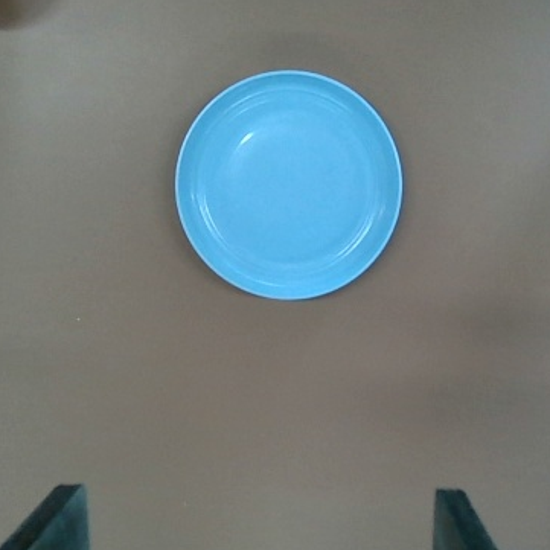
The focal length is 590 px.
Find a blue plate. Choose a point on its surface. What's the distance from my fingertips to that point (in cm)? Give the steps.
Where the fingertips would meet: pixel (266, 503), depth: about 16.4 cm
Blue plate: pixel (290, 180), depth: about 53.3 cm
Ahead = object depth - fingertip depth = 53.3 - 16.4 = 36.9 cm
Right of the fingertips: about -0.3 cm
Down from the fingertips: about -15.7 cm
Total distance = sqrt(ahead^2 + right^2 + down^2) = sqrt(36.9^2 + (-0.3)^2 + (-15.7)^2) = 40.1 cm
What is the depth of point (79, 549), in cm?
14.6
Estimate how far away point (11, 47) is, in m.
0.510
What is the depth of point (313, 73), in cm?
50.3
